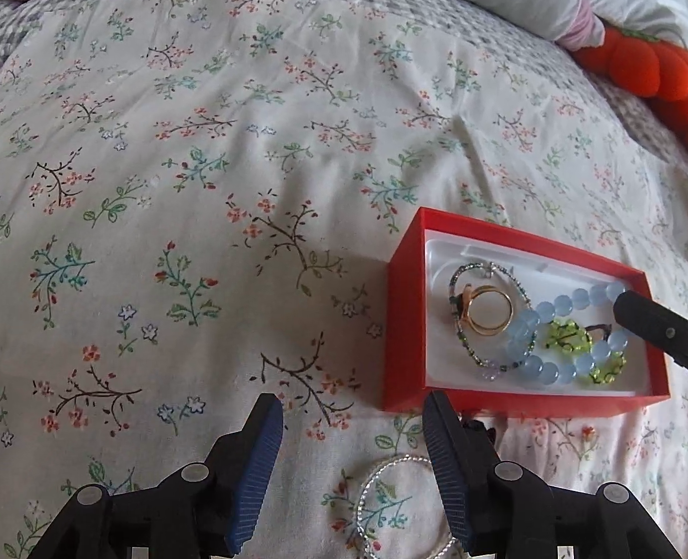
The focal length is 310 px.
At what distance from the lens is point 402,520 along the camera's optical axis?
0.157 m

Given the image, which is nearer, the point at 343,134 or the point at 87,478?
the point at 87,478

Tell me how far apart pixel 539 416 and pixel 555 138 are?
331 millimetres

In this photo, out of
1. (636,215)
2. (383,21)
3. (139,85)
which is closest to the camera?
(139,85)

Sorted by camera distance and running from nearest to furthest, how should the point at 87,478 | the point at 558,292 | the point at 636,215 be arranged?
the point at 87,478
the point at 558,292
the point at 636,215

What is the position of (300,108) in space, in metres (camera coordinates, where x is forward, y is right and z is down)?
(0.293, -0.038, -0.148)

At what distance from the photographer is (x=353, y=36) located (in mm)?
320

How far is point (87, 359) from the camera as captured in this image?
0.499ft

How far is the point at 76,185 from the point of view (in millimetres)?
194

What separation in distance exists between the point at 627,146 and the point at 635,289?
0.330m

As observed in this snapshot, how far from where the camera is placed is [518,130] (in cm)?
35.7

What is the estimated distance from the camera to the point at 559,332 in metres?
0.181

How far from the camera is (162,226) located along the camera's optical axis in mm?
197

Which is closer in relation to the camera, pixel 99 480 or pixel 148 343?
pixel 99 480

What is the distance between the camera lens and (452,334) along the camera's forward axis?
171mm

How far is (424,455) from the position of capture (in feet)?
0.578

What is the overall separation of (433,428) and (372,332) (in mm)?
106

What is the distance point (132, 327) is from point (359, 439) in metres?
0.130

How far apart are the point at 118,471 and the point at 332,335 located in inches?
5.22

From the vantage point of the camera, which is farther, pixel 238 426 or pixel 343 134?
pixel 343 134

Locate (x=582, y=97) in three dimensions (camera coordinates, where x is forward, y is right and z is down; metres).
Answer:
(0.392, 0.331, -0.263)

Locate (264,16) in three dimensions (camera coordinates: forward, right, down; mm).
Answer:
(305, -84, -274)

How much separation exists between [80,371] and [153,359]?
42 millimetres
